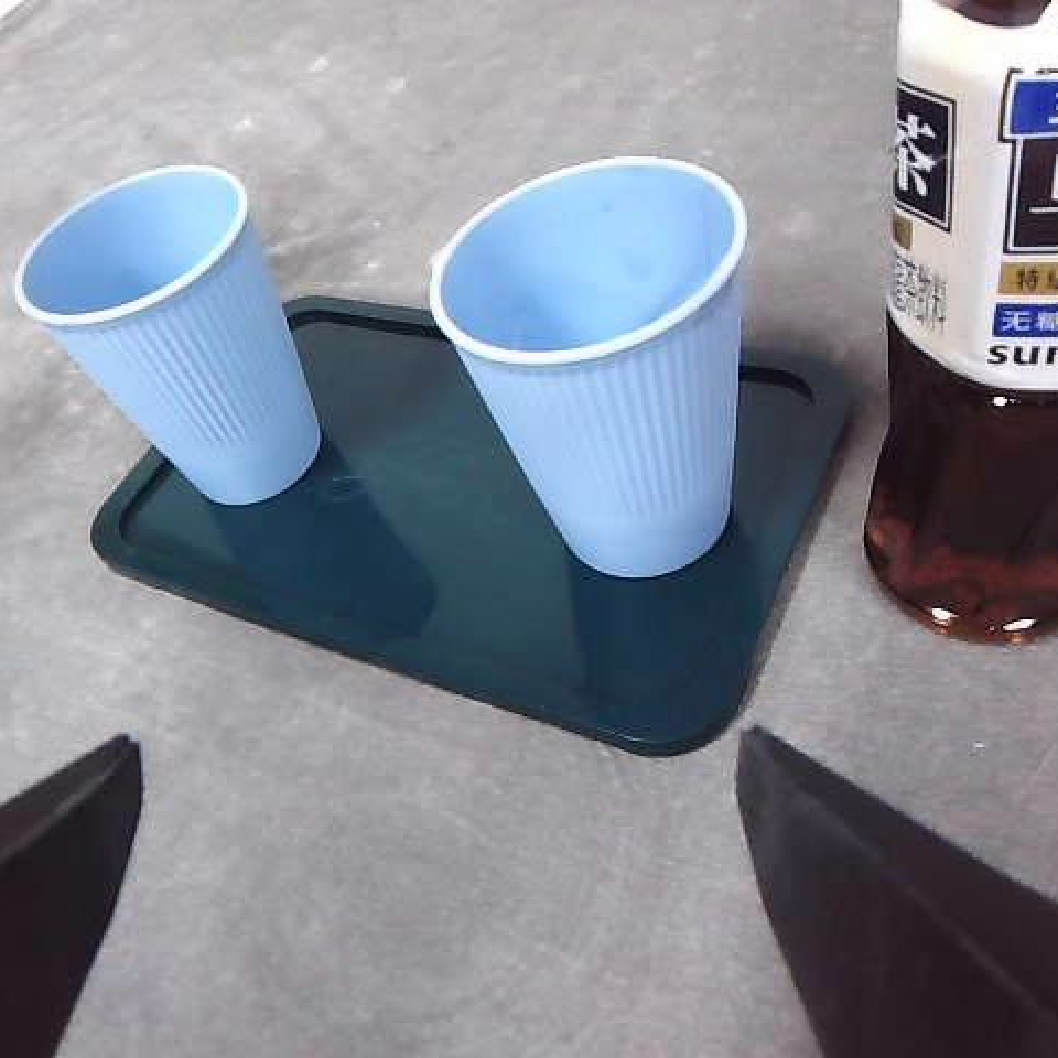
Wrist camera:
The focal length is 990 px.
If this photo were flipped top to bottom, would the blue cup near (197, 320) appear to the right or left of the bottle near (997, 508)?
left

Would the bottle near (997, 508) have to shift left in the image to move horizontally toward the blue cup?
yes

